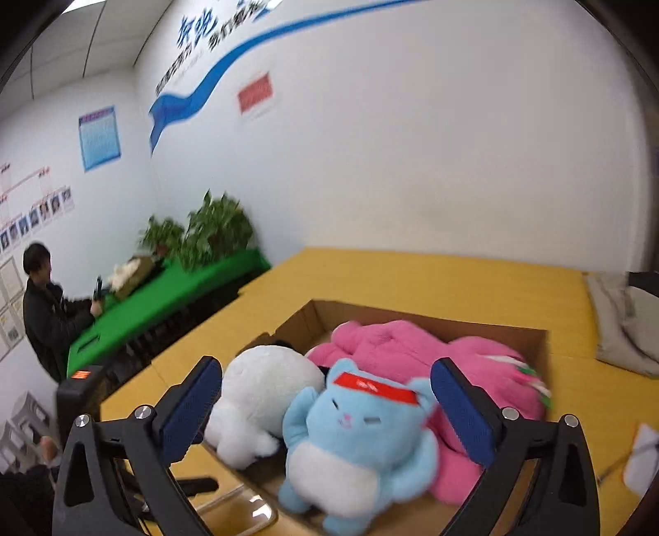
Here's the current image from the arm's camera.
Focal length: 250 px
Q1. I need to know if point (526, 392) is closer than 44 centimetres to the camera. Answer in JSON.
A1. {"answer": true}

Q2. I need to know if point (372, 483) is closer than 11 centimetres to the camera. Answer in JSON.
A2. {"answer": false}

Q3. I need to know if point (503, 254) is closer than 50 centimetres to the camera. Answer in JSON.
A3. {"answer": false}

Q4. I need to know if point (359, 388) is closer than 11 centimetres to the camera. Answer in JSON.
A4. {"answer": false}

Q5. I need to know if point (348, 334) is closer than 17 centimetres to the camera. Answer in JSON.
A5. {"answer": false}

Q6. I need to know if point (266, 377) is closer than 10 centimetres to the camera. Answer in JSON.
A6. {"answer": false}

